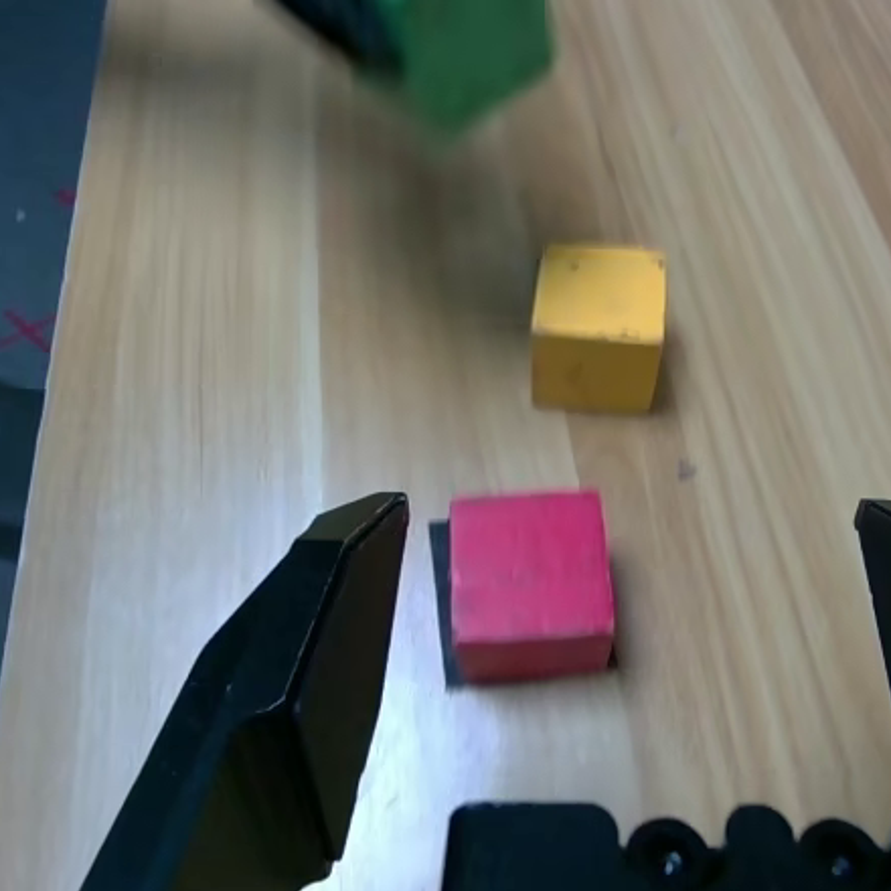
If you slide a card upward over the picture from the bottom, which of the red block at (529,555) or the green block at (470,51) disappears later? the green block
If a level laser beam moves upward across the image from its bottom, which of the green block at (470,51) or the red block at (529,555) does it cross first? the red block
